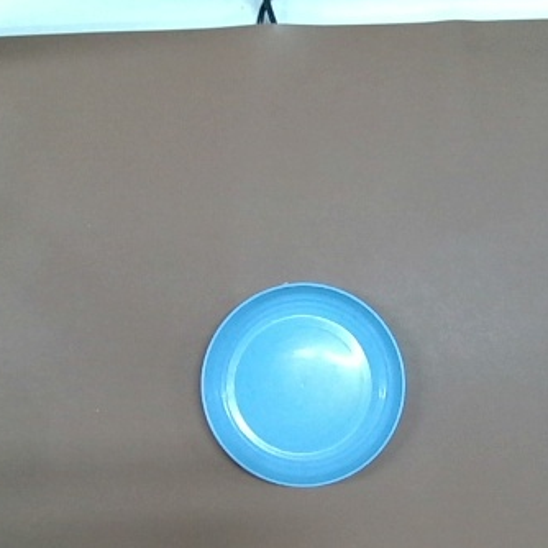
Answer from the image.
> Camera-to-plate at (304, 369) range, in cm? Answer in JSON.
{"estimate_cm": 63.3}
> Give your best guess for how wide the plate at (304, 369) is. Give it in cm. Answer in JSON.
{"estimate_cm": 19.7}
